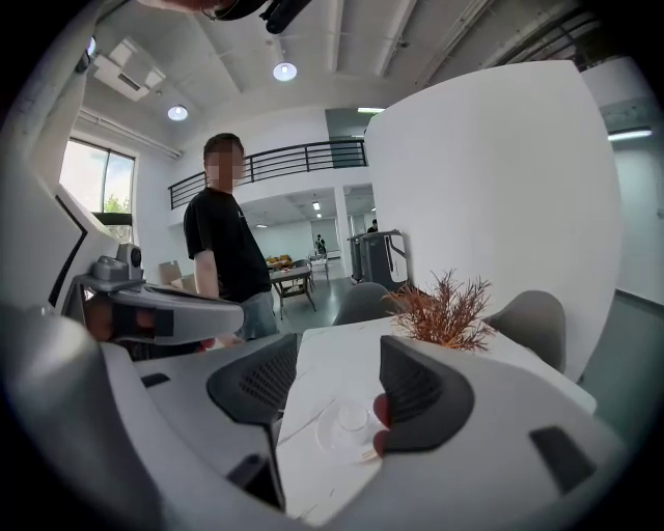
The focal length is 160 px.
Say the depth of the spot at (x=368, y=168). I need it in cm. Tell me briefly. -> Roughly 372 cm.
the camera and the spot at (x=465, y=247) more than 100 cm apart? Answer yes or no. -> Yes
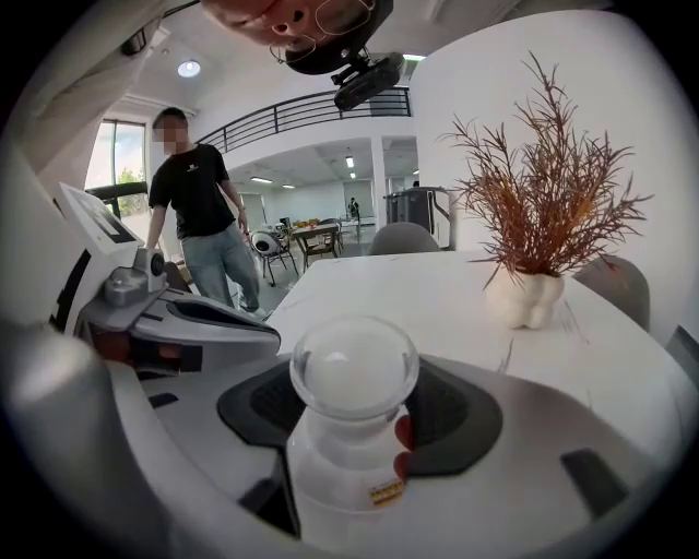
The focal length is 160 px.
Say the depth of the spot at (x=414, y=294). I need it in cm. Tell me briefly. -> Roughly 28 cm.
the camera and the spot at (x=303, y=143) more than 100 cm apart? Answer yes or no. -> Yes
